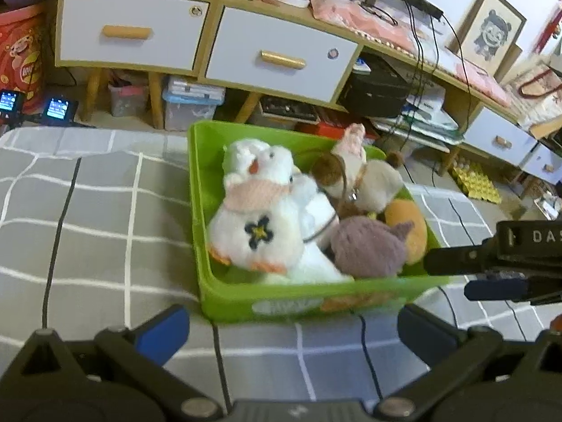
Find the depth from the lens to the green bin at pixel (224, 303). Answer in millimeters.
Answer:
217
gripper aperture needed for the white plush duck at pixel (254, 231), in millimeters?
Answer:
59
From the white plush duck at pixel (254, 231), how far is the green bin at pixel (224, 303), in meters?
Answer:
0.052
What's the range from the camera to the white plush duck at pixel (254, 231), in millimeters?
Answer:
224
